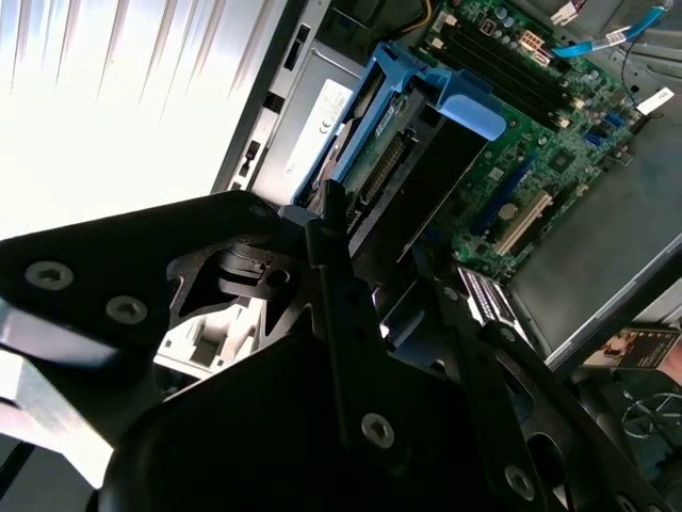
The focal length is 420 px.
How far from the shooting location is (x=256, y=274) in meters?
0.108

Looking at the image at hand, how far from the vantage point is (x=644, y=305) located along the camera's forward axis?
35.3 centimetres

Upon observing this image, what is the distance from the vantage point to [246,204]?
0.109m

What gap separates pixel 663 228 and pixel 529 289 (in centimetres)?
15.2

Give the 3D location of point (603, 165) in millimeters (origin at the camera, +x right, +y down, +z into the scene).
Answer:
(279, -93, 442)

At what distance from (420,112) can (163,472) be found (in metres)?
0.114

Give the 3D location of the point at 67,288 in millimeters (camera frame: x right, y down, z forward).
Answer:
(-44, 6, 67)

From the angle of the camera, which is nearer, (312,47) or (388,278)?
(388,278)

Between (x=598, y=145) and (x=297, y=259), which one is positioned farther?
(x=598, y=145)

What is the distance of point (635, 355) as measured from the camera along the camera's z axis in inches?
24.15

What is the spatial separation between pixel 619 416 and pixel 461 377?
2.182 feet

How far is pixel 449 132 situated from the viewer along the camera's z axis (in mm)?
123

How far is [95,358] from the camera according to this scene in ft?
0.212

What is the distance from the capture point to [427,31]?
38.1cm

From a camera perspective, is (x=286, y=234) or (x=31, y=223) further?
(x=31, y=223)

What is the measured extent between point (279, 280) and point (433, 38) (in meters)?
0.349

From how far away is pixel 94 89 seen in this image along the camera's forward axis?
1.393 feet

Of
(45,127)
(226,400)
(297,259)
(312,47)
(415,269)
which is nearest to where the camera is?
(226,400)

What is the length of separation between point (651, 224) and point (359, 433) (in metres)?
0.424

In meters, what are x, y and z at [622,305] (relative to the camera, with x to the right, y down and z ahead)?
(0.241, 0.044, 0.355)

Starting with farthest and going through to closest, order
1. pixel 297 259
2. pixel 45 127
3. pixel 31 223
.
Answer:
pixel 31 223 > pixel 45 127 > pixel 297 259

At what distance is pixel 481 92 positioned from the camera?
0.119m
